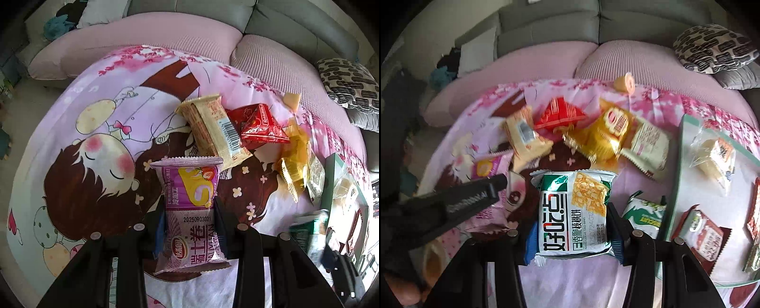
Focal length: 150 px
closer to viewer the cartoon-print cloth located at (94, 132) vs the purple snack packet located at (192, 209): The purple snack packet
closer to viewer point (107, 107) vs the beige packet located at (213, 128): The beige packet located at (213, 128)
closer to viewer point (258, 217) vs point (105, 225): Point (105, 225)
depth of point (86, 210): 132 millimetres
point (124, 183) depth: 154 millimetres
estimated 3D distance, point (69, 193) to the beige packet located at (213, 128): 188 millimetres
